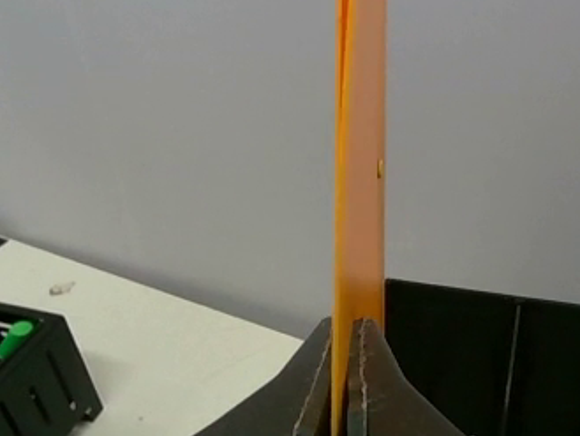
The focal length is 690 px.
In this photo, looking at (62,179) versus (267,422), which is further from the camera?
(62,179)

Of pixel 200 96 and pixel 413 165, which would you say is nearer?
pixel 413 165

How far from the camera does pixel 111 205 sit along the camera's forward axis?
2.857 ft

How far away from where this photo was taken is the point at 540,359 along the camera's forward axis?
1.330 feet

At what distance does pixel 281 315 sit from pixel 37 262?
1.203 feet

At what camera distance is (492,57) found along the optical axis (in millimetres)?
505

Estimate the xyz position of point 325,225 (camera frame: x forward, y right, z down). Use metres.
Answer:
(0.702, 0.037, 0.008)

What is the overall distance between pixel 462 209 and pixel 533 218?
0.063 metres

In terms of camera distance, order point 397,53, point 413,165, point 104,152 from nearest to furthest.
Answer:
point 397,53
point 413,165
point 104,152

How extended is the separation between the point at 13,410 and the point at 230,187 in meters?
0.293

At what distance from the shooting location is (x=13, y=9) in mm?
768

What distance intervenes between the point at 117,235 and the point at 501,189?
52.1 centimetres

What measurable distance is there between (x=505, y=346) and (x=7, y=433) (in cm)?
44.0

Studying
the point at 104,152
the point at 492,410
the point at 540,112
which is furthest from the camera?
the point at 104,152

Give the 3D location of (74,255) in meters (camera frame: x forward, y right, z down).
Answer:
(0.980, -0.289, 0.052)

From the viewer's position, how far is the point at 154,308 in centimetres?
86.4

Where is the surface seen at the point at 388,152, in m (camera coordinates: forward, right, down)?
(0.603, 0.087, -0.057)

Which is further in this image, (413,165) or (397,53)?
(413,165)

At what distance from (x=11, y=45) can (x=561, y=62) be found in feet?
1.952

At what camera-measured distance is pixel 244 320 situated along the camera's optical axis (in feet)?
2.714

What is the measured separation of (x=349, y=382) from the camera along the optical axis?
0.101m

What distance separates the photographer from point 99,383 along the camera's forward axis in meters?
0.768

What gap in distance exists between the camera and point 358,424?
8.7cm
